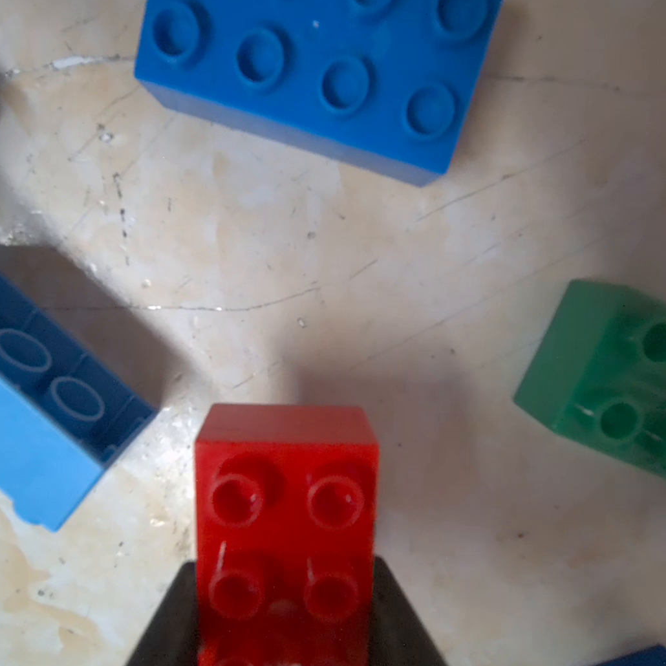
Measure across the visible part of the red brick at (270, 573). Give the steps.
Physical size ≈ 3.2 cm
Endpoints: (196, 573), (372, 573)
Size in the image = 372 − 196 = 176 px
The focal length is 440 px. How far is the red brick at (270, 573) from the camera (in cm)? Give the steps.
Distance from the camera = focal length × physical size ÷ size in the image = 440 × 3.2 ÷ 176 = 8.0 cm
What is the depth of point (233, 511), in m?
0.08
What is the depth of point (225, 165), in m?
0.11
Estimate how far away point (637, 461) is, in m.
0.09
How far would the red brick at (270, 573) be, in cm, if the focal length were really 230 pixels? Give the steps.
Distance from the camera = focal length × physical size ÷ size in the image = 230 × 3.2 ÷ 176 = 4.2 cm
